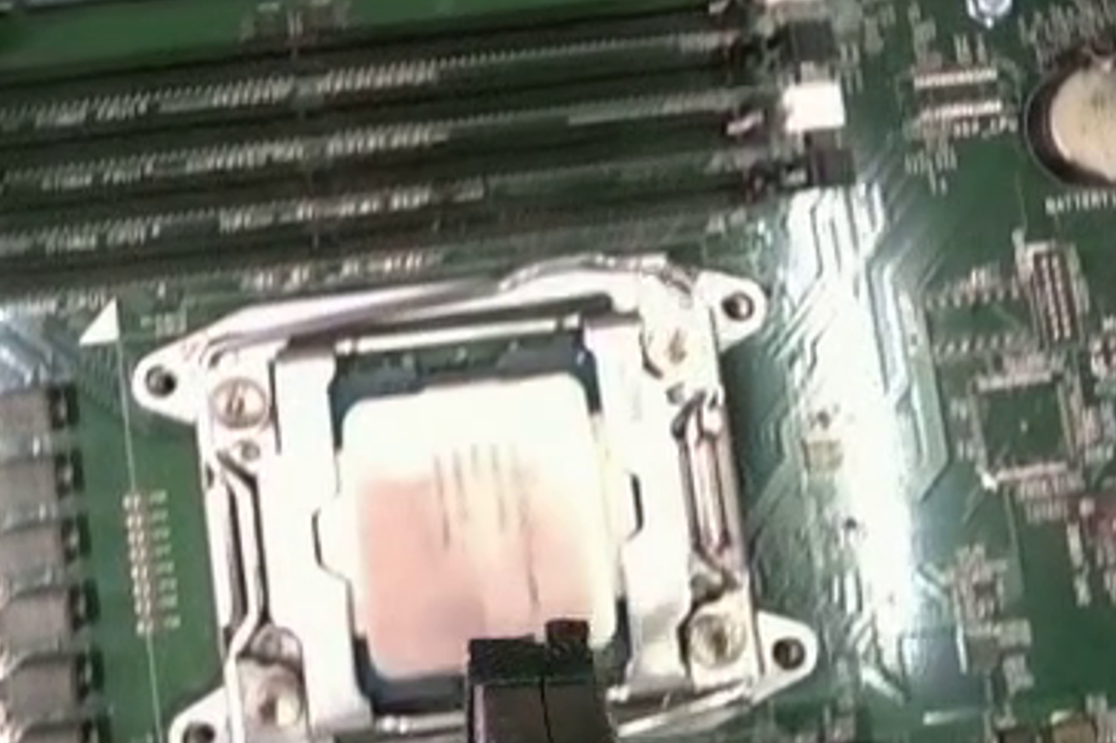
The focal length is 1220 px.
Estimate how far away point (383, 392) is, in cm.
19.1
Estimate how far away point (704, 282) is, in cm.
19.9
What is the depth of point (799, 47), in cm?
18.9
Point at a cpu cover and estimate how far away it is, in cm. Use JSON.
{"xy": [276, 518], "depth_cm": 18.8}
